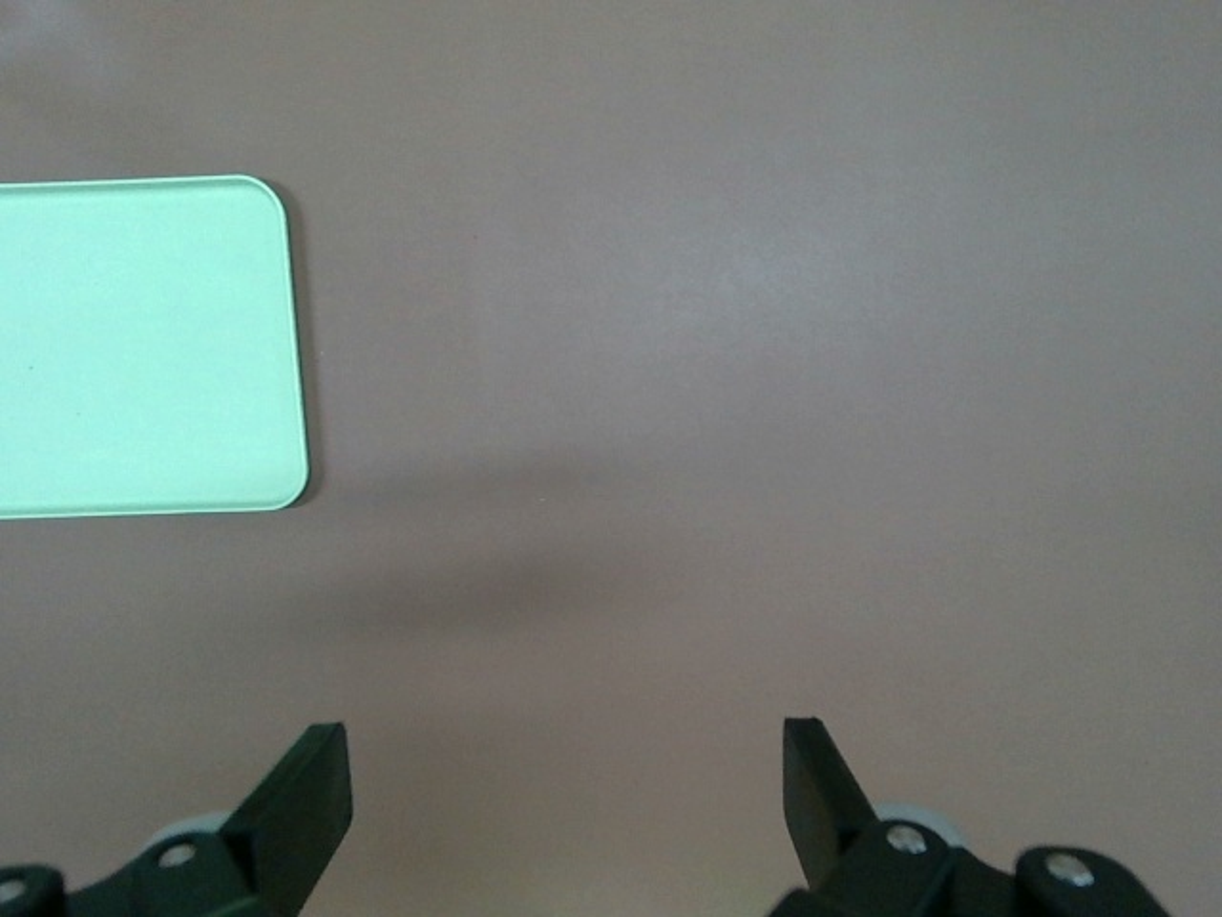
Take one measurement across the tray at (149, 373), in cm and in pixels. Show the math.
True size ~ 26.7 cm
Edge pixels: (144, 180), (154, 512)
Size in the image = sqrt((154 - 144)**2 + (512 - 180)**2) = 332 px
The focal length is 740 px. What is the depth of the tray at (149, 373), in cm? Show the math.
Distance from the camera = focal length * true size / size in the image = 740 * 26.7 / 332 = 59.5 cm
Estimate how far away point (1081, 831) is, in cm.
63.8
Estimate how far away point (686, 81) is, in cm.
56.2
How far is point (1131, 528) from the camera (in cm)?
60.2
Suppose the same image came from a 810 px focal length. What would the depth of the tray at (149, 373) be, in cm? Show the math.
Distance from the camera = focal length * true size / size in the image = 810 * 26.7 / 332 = 65.1 cm
